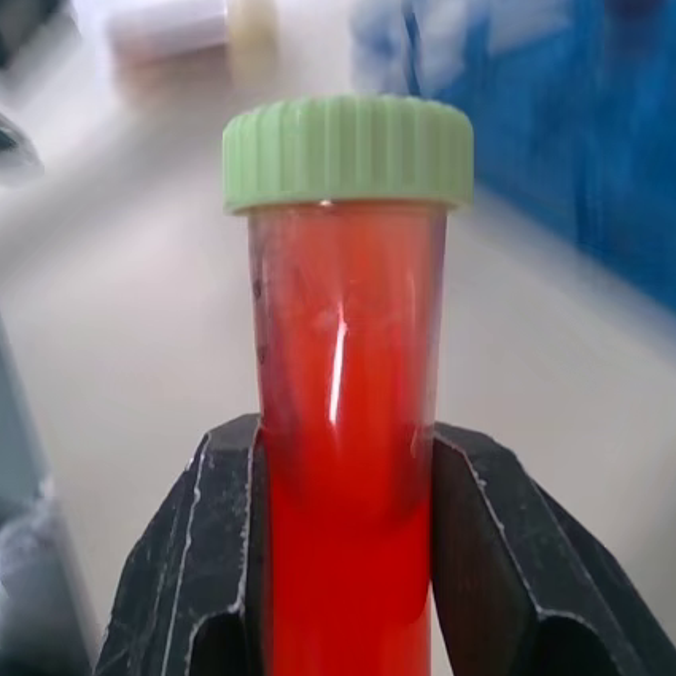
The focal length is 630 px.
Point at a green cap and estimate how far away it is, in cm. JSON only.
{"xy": [339, 147], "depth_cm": 6.9}
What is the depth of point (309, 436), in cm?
8.0
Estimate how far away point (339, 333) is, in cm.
7.6
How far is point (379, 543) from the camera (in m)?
0.081
